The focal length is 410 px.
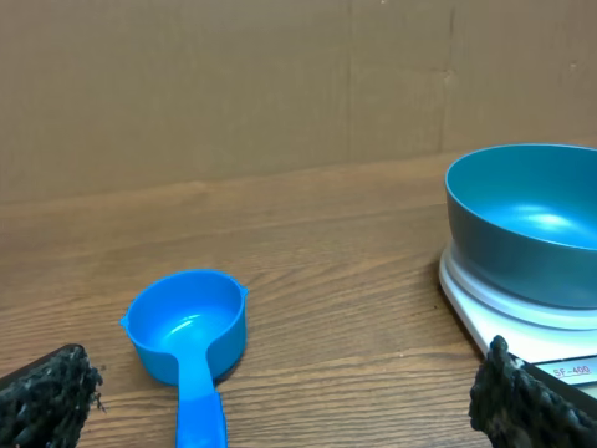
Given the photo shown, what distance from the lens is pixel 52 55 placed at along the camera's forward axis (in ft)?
1.65

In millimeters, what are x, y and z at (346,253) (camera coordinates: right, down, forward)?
(49, 30, 417)

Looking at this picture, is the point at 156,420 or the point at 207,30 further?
the point at 207,30

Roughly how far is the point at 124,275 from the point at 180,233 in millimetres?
86

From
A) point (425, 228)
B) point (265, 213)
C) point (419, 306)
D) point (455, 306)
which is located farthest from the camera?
point (265, 213)

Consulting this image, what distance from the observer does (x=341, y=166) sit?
61.1cm

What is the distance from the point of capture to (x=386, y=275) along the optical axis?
0.38 m

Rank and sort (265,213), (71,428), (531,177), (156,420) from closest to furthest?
1. (71,428)
2. (156,420)
3. (531,177)
4. (265,213)

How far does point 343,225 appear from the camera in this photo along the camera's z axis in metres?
0.46

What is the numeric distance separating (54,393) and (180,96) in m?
0.52

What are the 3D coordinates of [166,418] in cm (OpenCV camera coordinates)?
(-8.9, 13.1, 26.7)

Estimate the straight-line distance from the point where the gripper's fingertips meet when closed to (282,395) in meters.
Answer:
0.20

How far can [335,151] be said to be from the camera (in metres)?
0.61

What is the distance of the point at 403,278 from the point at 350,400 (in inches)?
5.56

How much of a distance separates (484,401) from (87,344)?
32.6 cm

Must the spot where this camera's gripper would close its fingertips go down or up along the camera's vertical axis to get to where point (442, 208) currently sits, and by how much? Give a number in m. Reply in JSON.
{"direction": "up", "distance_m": 0.052}

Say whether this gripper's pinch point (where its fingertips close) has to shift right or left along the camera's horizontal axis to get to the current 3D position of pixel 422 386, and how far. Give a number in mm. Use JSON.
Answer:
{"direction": "right", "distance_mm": 87}

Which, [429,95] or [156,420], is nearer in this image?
[156,420]

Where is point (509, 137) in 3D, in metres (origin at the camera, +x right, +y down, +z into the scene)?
(0.332, -0.136, 0.639)

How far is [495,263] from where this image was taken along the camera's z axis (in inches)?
10.83

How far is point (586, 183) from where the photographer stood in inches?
13.66

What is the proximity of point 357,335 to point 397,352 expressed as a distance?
3.3 centimetres

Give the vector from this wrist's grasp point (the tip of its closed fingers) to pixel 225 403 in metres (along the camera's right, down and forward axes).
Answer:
(-0.047, 0.089, 0.179)

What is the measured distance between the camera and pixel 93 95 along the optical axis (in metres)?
0.53

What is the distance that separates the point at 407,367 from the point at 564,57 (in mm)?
552

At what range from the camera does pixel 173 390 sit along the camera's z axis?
11.28 inches

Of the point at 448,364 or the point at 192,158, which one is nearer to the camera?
the point at 448,364
